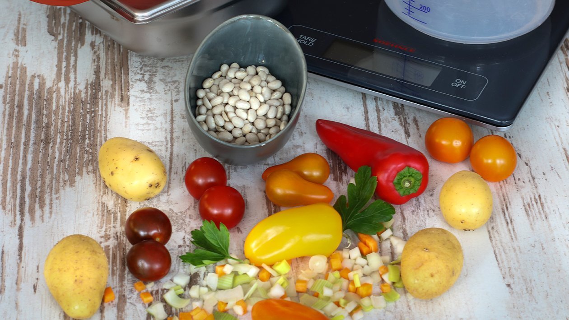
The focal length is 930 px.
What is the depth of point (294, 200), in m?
0.679
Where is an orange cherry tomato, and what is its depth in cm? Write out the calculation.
Position in the image: (295, 190)
Opposite edges: (264, 184), (333, 197)
Size in pixels = sqrt((333 - 264)^2 + (197 - 184)^2) = 70 px
Actual size ≈ 5.1 cm
Depth = focal length * actual size / size in pixels = 930 * 5.1 / 70 = 67.8 cm
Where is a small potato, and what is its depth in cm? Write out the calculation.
Position in the image: (131, 169)
Opposite edges: (100, 146), (161, 190)
Size in pixels = sqrt((161 - 100)^2 + (190 - 146)^2) = 75 px
Actual size ≈ 5.4 cm
Depth = focal length * actual size / size in pixels = 930 * 5.4 / 75 = 67.0 cm
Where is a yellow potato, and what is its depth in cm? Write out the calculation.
Position in the image: (431, 262)
Opposite edges: (417, 297), (444, 229)
Size in pixels = sqrt((444 - 417)^2 + (297 - 229)^2) = 73 px
Actual size ≈ 5.0 cm
Depth = focal length * actual size / size in pixels = 930 * 5.0 / 73 = 63.7 cm
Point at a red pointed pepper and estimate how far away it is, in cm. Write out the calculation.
Position in the image: (380, 158)
Opposite edges: (316, 122), (424, 187)
Size in pixels = sqrt((424 - 316)^2 + (187 - 122)^2) = 126 px
Actual size ≈ 9.4 cm
Depth = focal length * actual size / size in pixels = 930 * 9.4 / 126 = 69.4 cm
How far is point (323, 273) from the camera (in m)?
0.659
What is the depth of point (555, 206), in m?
0.696
